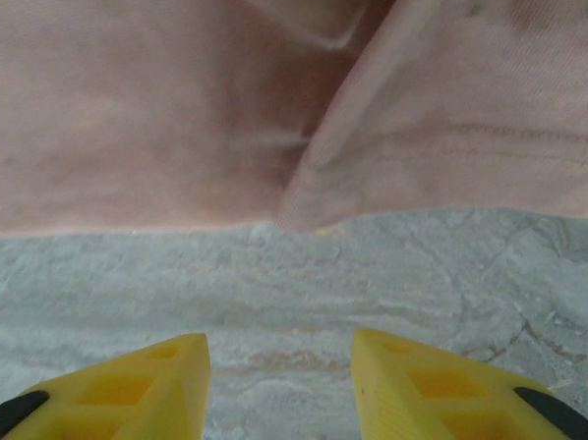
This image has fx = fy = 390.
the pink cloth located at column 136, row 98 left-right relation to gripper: left
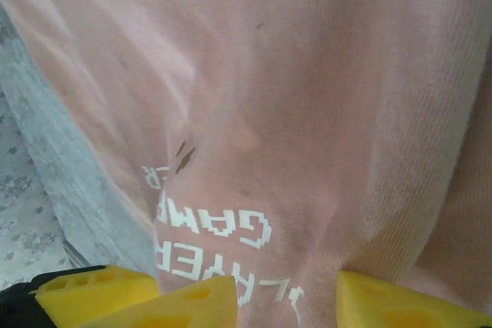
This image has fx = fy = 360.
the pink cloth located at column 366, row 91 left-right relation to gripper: right
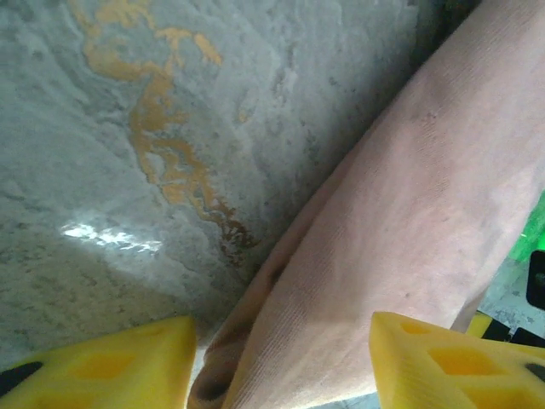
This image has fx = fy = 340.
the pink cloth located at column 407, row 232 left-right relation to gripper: right
